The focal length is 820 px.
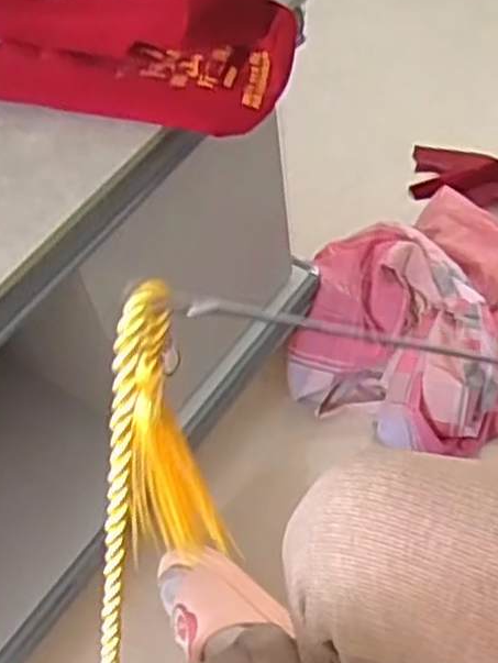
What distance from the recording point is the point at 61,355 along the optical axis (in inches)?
32.92

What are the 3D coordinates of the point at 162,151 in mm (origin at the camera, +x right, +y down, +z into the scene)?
(-56, -117, 573)

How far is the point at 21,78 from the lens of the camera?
22.94 inches

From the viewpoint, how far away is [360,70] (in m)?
1.319

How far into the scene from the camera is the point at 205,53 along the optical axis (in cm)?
58.2

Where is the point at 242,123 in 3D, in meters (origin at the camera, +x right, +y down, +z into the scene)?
(-0.003, -0.134, 0.567)

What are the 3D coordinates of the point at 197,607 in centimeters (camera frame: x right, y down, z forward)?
(-5.1, 26.7, 77.1)

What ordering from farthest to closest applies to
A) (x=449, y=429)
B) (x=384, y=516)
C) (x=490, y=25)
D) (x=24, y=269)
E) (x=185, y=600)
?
(x=490, y=25) > (x=449, y=429) > (x=185, y=600) > (x=24, y=269) > (x=384, y=516)

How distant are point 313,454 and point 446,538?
684 millimetres

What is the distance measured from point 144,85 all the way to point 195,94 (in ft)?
0.108

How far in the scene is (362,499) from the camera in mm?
431

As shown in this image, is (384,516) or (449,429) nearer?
(384,516)

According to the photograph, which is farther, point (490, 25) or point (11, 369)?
point (490, 25)

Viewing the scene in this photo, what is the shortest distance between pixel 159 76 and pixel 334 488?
0.304 meters

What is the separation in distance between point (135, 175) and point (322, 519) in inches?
10.45

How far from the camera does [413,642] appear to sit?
40.4 cm

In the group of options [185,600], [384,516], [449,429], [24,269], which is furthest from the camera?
[449,429]

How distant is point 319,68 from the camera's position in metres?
1.286

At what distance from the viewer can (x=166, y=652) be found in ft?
2.718

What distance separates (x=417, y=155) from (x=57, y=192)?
750 millimetres

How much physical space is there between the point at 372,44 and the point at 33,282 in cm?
94.9

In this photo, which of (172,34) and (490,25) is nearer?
(172,34)

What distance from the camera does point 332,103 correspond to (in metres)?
1.267
